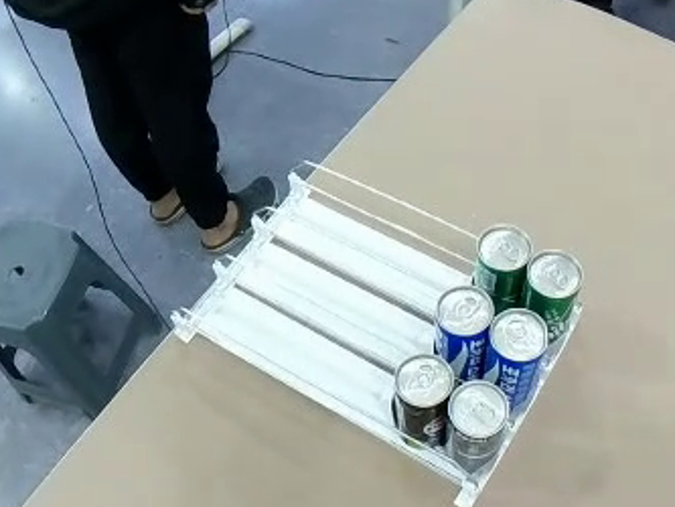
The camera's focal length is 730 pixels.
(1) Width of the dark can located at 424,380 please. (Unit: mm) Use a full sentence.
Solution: The physical width of the dark can located at 424,380 comes out to 46 mm.
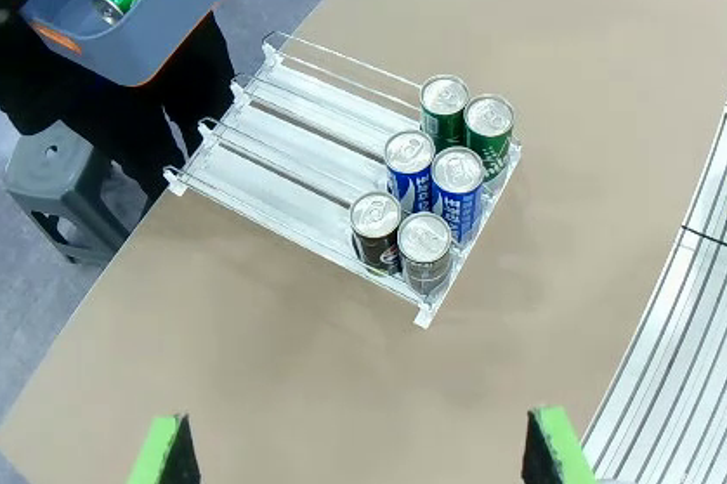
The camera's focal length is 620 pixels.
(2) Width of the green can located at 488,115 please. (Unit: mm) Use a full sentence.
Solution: The physical width of the green can located at 488,115 comes out to 45 mm.
